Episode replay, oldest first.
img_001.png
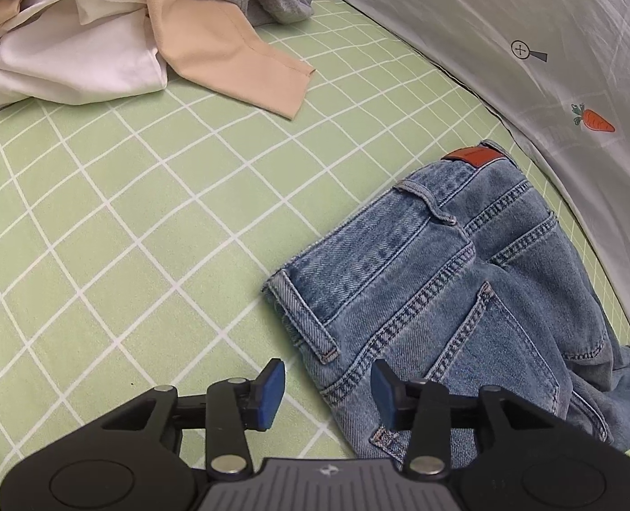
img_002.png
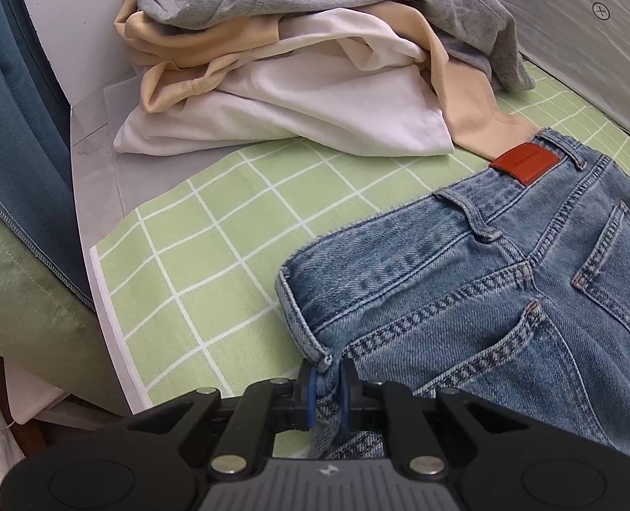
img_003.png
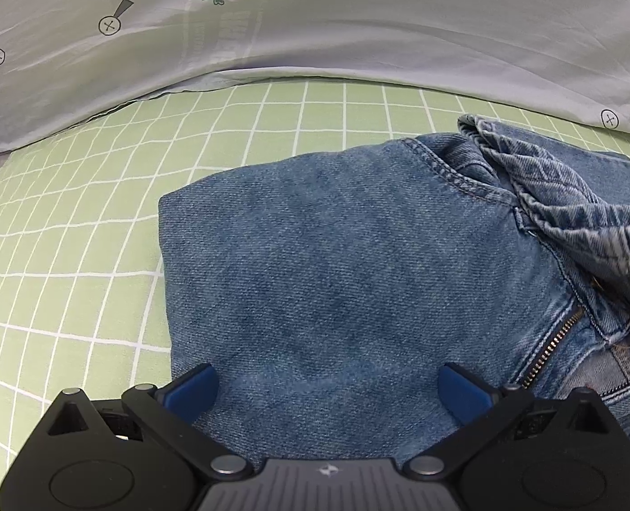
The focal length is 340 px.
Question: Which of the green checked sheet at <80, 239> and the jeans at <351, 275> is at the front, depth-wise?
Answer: the jeans

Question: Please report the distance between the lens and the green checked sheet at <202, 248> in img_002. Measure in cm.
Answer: 19.5 cm

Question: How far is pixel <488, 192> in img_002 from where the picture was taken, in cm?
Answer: 20.3 cm

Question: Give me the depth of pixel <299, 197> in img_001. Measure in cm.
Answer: 22.5 cm

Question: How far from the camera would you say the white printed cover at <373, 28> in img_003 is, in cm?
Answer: 28.1 cm

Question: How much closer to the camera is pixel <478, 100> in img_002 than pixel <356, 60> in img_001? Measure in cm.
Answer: 6.1 cm

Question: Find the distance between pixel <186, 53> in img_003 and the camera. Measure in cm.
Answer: 29.2 cm

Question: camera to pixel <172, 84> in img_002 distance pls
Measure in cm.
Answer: 21.1 cm

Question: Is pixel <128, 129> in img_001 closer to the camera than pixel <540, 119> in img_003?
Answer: yes

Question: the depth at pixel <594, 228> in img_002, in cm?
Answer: 17.6 cm

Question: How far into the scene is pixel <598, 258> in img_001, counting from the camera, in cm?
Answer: 38.7 cm

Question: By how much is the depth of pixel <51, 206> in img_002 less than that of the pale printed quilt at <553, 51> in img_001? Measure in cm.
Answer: 7.2 cm

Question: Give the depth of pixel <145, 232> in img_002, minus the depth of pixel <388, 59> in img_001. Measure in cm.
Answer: -15.0 cm

